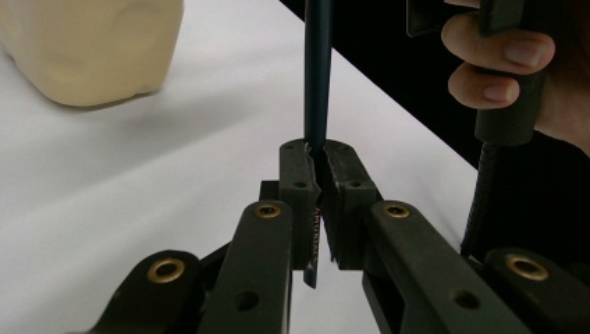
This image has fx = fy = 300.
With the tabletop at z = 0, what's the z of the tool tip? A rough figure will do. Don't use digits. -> ten centimetres
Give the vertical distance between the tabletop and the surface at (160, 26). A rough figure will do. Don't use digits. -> six centimetres
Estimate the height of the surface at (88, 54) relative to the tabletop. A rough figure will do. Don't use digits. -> five centimetres
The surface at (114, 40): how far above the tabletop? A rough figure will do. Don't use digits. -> six centimetres
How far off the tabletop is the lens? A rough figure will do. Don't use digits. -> seventeen centimetres
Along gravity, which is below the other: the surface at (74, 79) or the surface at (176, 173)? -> the surface at (176, 173)
